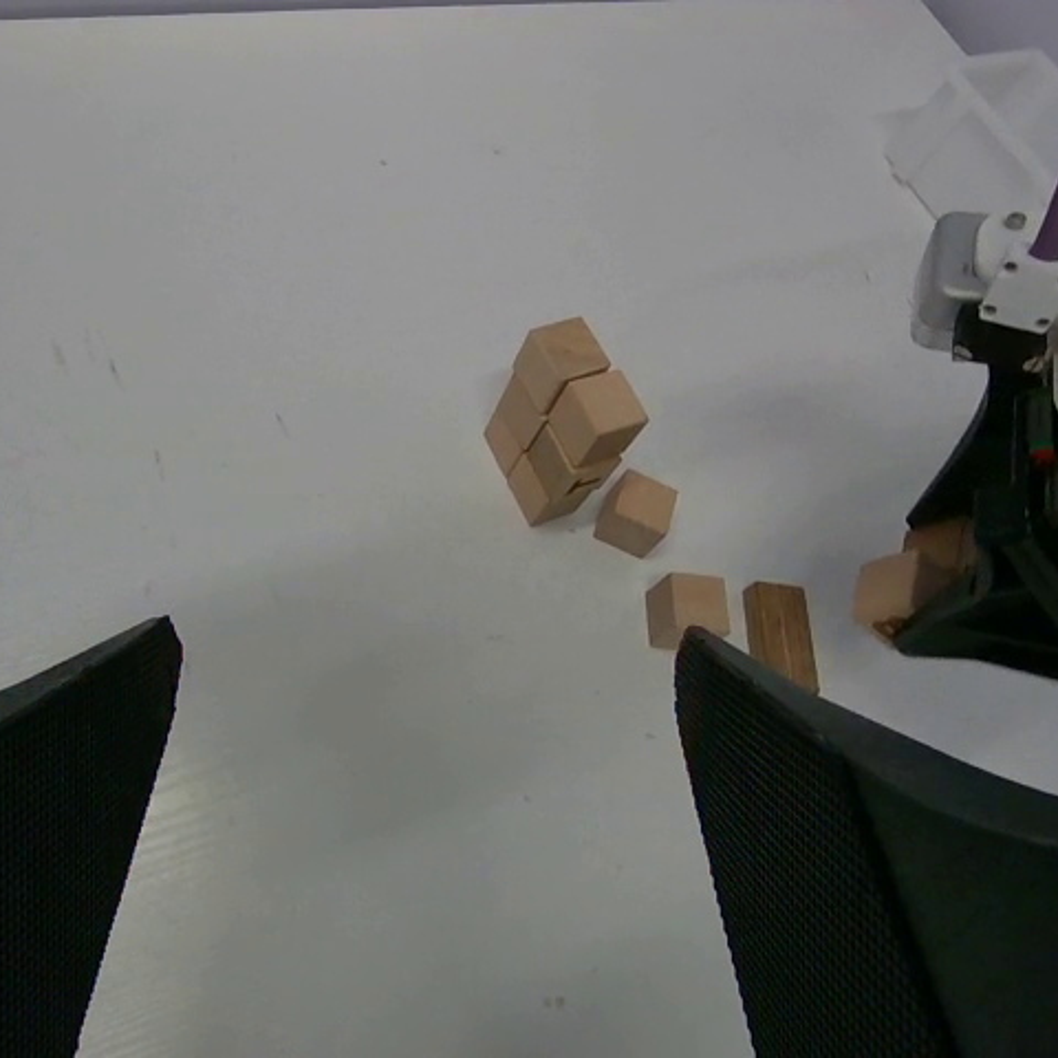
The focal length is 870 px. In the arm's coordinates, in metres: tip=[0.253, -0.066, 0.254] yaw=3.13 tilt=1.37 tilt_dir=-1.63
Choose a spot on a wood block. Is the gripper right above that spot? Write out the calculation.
Wood block: at (638, 512)
Where the gripper would land: (307, 838)
Error right in the picture ≈ 0.150 m
Error up in the picture ≈ 0.162 m
Picture right, in the arm's axes = (cos(yaw), sin(yaw)) = (cos(3.13), sin(3.13)) = (-1.000, 0.012)
Picture up, in the arm's axes = (-sin(yaw), cos(yaw)) = (-0.012, -1.000)
Move = error right × picture right + error up × picture up = 0.150 × (-1.000, 0.012) + 0.162 × (-0.012, -1.000) = (-0.152, -0.160) m
New position = tip + move = (0.253, -0.066) + (-0.152, -0.160) = (0.101, -0.226) m
Length of the move = √((-0.152)² + (-0.160)²) = 0.221 m
Lined up (within 0.02 m)? 0.221 ≥ 0.02, so no
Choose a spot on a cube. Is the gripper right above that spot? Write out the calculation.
Cube: at (686, 600)
Where the gripper would land: (307, 838)
Error right in the picture ≈ 0.173 m
Error up in the picture ≈ 0.117 m
Picture right, in the arm's axes = (cos(yaw), sin(yaw)) = (cos(3.13), sin(3.13)) = (-1.000, 0.012)
Picture up, in the arm's axes = (-sin(yaw), cos(yaw)) = (-0.012, -1.000)
Move = error right × picture right + error up × picture up = 0.173 × (-1.000, 0.012) + 0.117 × (-0.012, -1.000) = (-0.174, -0.115) m
New position = tip + move = (0.253, -0.066) + (-0.174, -0.115) = (0.079, -0.181) m
Length of the move = √((-0.174)² + (-0.115)²) = 0.209 m
Lined up (within 0.02 m)? 0.209 ≥ 0.02, so no
